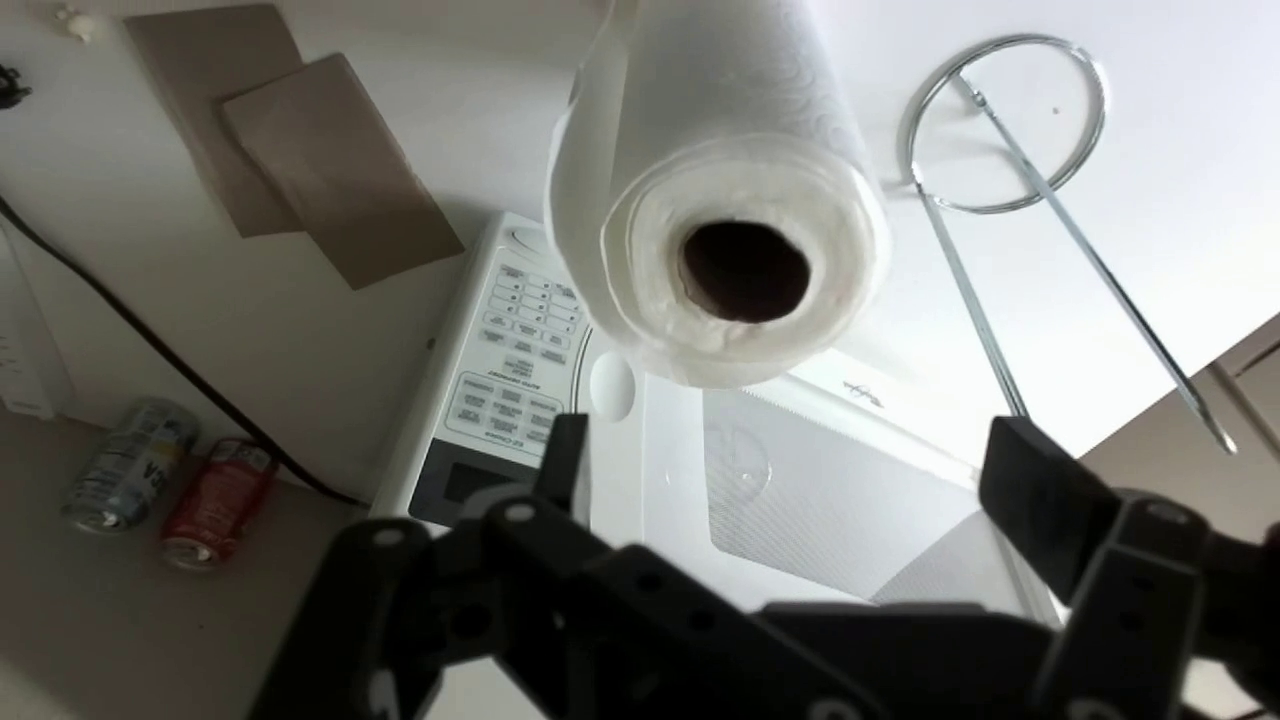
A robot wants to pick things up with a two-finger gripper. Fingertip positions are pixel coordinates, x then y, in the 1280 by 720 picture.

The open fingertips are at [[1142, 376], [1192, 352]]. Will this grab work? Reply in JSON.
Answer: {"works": true}

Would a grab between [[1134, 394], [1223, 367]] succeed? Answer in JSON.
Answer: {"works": true}

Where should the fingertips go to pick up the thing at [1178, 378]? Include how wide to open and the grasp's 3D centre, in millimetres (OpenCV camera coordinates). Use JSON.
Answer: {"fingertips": [[1145, 378], [1193, 356]], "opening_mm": 24, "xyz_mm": [275, 2, 384]}

